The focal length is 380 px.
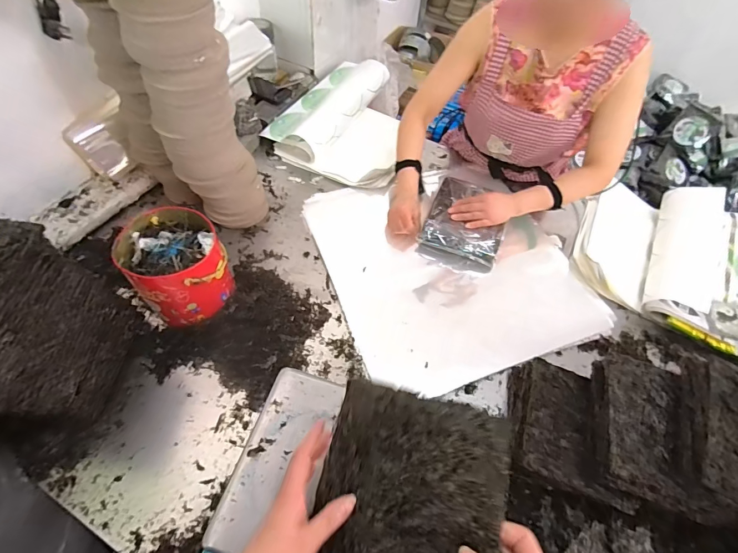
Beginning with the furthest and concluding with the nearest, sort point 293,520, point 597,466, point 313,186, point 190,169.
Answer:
point 313,186
point 190,169
point 597,466
point 293,520

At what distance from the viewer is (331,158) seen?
1087 mm

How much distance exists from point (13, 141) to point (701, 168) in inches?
110.56

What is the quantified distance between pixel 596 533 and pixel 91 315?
0.869 meters

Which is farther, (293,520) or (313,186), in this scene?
(313,186)

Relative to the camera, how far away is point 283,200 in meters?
1.003

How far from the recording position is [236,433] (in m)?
0.674

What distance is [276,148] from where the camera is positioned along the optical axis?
109.0cm

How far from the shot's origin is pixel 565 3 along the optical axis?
0.788 m

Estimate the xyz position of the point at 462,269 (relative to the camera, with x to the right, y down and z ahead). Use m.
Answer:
(0.230, -0.017, 0.936)

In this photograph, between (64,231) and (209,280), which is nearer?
(209,280)

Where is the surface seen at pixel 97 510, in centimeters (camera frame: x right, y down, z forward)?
(-42.2, 36.5, 59.1)

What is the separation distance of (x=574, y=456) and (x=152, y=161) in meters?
1.091

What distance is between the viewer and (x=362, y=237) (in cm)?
96.6

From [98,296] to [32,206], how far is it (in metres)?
0.429

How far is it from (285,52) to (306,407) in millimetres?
1168

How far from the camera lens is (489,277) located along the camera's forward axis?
3.005ft

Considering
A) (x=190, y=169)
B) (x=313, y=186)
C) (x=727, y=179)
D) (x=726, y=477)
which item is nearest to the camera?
(x=726, y=477)

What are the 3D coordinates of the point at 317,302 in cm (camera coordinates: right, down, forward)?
(-11.3, 5.8, 83.5)

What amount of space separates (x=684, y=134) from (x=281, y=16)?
2.059 m

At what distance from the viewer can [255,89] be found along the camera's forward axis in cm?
127.8

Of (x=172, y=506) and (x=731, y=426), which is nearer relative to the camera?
(x=731, y=426)

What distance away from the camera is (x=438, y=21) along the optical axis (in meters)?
2.310
